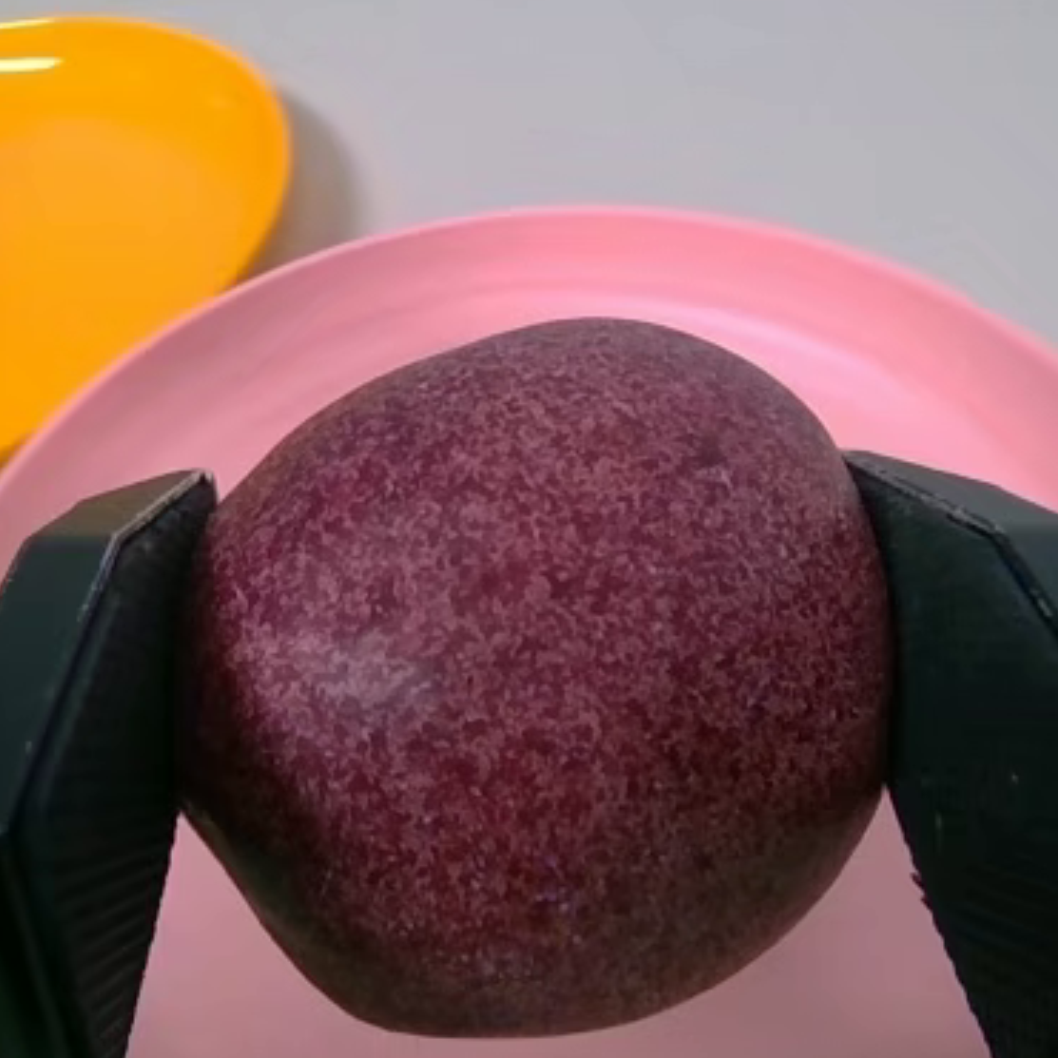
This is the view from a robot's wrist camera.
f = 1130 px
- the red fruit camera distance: 74 mm
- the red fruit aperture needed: 50 mm
